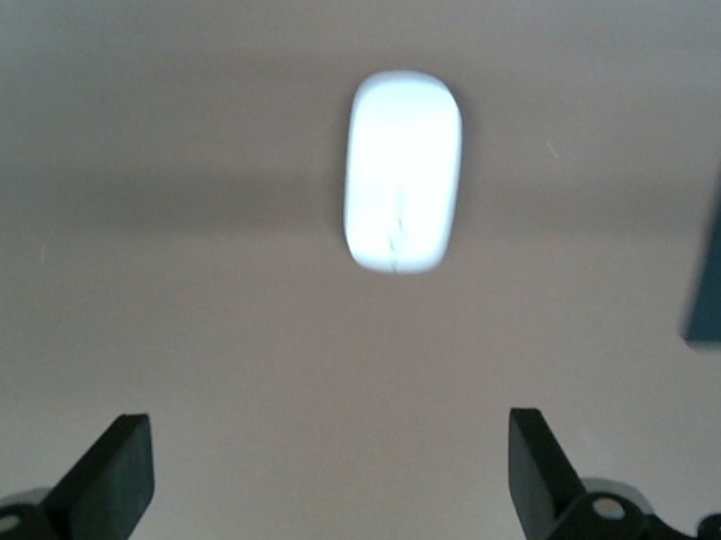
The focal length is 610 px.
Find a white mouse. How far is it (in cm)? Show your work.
Location: (403, 156)
Edges: (396, 272), (409, 72)
Size in pixels = √((409 − 396)² + (272 − 72)²) = 200 px
True size ≈ 11.8 cm
Distance from the camera = focal length × true size / size in pixels = 610 × 11.8 / 200 = 36.0 cm
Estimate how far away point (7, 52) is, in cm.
31.8
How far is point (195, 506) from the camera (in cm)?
44.2
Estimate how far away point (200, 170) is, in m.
0.344
